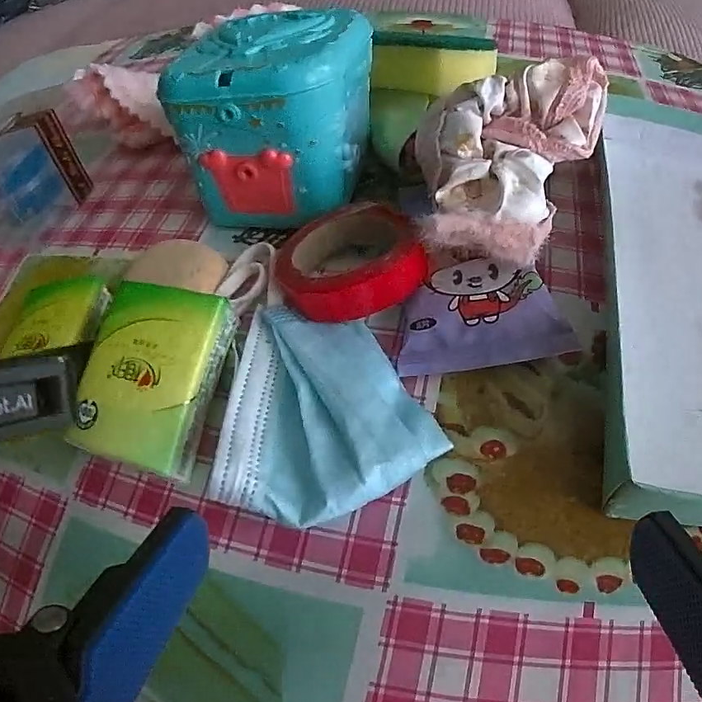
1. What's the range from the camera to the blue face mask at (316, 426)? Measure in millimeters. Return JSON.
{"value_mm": 151}
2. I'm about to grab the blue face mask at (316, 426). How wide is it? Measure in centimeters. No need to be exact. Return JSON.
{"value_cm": 7}
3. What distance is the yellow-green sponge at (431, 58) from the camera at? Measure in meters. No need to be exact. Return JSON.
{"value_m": 0.21}
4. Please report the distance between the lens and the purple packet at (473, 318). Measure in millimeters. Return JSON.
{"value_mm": 175}
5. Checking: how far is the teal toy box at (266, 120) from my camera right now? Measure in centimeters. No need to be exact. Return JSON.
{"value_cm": 17}
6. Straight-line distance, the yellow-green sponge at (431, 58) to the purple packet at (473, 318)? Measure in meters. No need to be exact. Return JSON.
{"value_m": 0.13}
